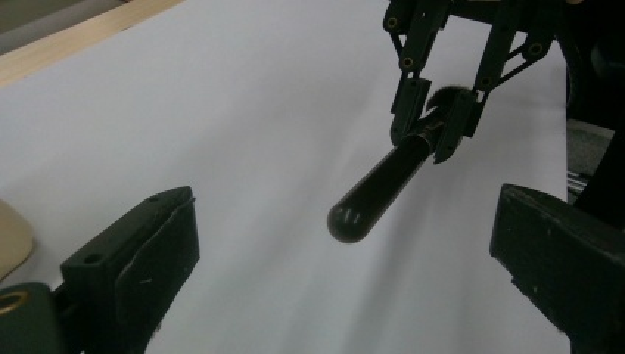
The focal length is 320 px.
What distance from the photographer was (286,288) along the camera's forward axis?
0.198m

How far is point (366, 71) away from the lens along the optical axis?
362 mm

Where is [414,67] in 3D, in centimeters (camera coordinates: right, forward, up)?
(5.6, 17.5, 6.0)

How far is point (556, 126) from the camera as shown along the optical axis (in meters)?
0.321

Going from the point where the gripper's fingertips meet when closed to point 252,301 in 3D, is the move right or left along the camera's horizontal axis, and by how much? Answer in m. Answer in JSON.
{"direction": "left", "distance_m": 0.046}

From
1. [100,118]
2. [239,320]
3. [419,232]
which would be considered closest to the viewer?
[239,320]

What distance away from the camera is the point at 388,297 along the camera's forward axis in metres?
0.199

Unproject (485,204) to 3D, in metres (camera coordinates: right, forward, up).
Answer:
(0.136, 0.251, -0.021)

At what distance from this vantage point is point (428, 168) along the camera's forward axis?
0.272 meters

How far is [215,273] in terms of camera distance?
0.201m

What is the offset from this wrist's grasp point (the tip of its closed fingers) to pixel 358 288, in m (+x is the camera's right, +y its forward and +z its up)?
(0.019, 0.088, -0.063)

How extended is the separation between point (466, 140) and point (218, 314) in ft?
0.836

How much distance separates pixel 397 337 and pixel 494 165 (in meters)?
0.178

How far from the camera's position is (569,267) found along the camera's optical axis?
6.7 cm

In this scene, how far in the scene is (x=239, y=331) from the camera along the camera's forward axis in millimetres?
180

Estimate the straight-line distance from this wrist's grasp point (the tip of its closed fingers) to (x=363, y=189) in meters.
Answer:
0.021

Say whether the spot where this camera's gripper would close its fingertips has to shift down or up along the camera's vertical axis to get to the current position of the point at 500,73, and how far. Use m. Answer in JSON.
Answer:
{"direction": "up", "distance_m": 0.059}

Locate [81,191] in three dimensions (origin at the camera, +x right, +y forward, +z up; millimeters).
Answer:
(-170, 234, -10)

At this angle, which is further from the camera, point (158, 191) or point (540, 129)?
point (540, 129)

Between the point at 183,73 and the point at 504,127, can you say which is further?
the point at 183,73

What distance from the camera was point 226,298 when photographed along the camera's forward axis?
19.2 cm

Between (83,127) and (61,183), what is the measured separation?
63mm

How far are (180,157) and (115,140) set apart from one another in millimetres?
60

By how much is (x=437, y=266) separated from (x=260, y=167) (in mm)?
150

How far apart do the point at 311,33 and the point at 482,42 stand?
22.9cm

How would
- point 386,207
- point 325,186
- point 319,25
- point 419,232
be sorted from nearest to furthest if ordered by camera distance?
point 386,207 < point 419,232 < point 325,186 < point 319,25

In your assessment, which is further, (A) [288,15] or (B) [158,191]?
(A) [288,15]
